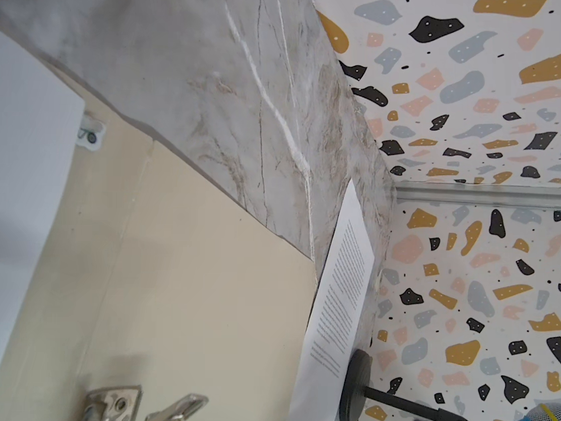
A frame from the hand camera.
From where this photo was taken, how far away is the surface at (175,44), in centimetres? 16.7
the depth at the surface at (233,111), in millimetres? 209
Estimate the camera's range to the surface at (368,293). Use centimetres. 56.0
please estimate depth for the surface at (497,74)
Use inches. 14.7
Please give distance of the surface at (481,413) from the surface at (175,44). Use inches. 28.2
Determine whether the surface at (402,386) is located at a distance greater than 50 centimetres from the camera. Yes
